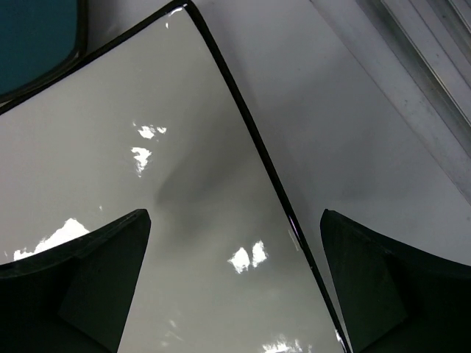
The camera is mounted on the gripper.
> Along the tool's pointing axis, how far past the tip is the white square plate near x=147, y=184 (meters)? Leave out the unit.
0.020
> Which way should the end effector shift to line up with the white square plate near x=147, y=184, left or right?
left
